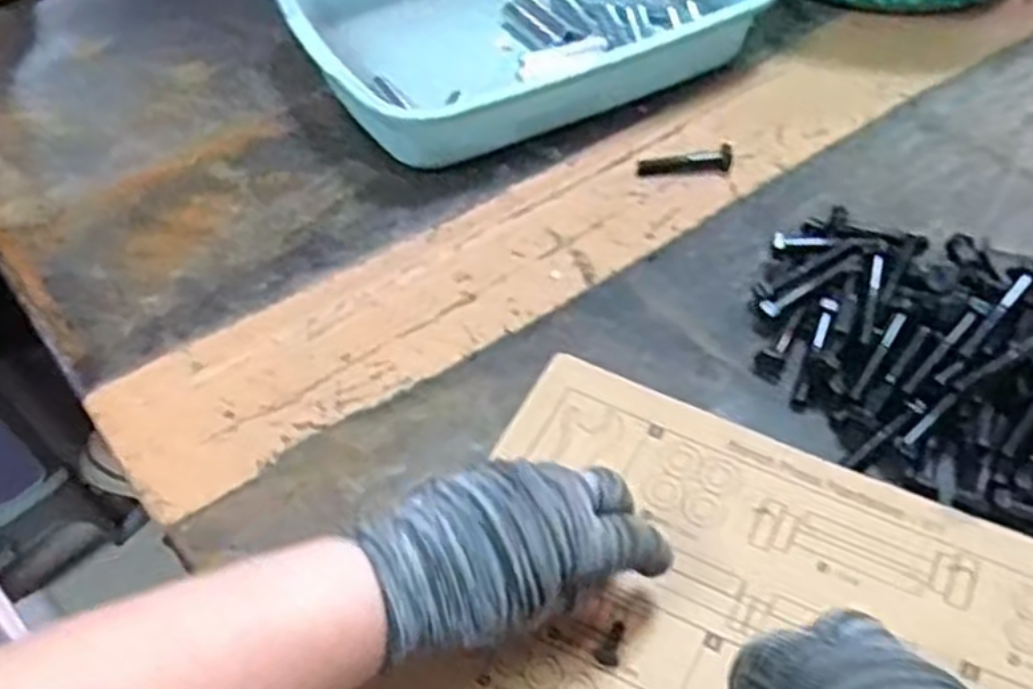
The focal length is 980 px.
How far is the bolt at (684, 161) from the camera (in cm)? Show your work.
Edges: (636, 175), (733, 157)
Physical size ≈ 6.3 cm
Apparent size = √((733 − 636)² + (175 − 157)²) = 99 px
Distance = focal length × physical size ÷ apparent size = 980 × 6.3 ÷ 99 = 62.4 cm
